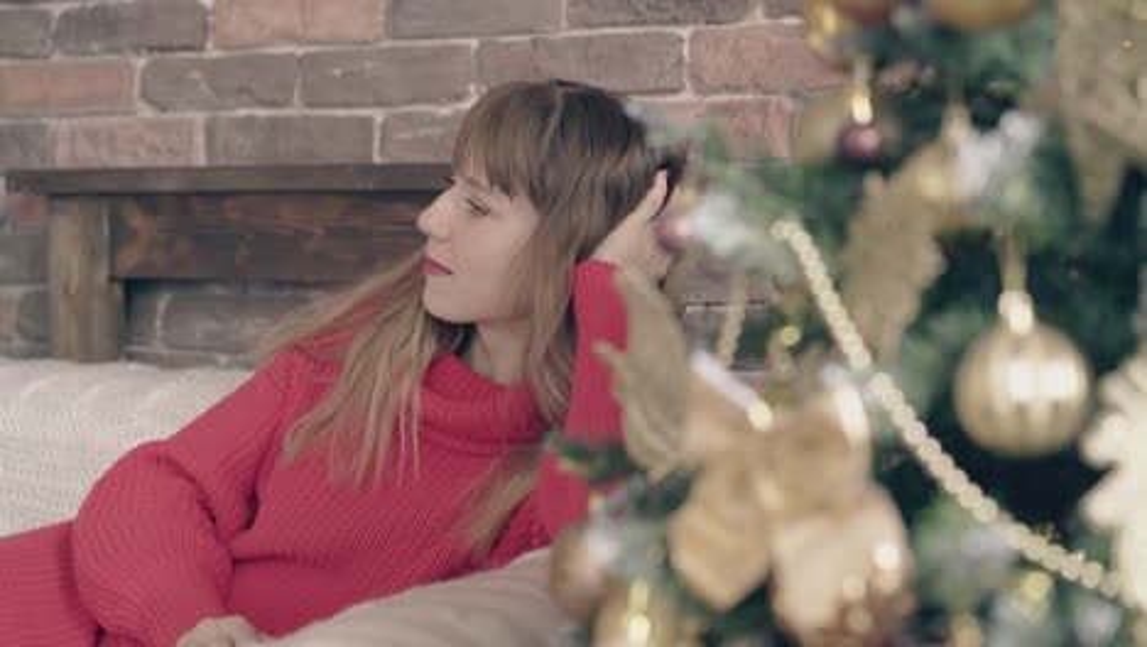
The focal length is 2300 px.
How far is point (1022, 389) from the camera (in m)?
1.091
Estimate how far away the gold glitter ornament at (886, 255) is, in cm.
113.9
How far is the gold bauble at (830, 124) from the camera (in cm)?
121.4
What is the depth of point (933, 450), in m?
1.125
